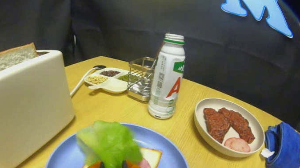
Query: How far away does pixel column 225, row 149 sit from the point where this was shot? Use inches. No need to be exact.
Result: 9 inches.
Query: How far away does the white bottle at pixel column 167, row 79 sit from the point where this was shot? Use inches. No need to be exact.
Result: 11 inches.
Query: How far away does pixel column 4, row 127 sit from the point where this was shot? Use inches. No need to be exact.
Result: 4 inches.
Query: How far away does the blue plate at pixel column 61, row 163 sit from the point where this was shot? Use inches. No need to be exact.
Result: 6 inches.
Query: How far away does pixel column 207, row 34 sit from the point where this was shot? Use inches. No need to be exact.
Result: 20 inches.
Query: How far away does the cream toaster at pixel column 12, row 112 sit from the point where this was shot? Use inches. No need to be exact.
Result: 5 inches.
